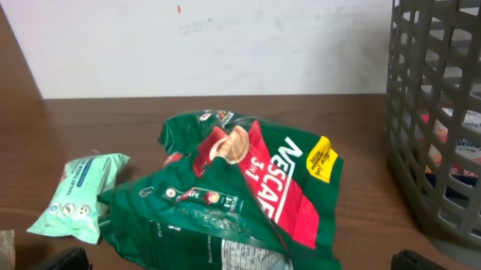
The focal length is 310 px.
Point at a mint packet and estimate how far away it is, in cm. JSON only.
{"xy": [75, 209], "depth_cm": 32.7}
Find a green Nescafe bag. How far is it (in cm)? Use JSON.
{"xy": [222, 222], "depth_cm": 23.3}
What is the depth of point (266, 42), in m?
0.563
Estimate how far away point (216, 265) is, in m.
0.244
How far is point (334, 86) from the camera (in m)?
0.593
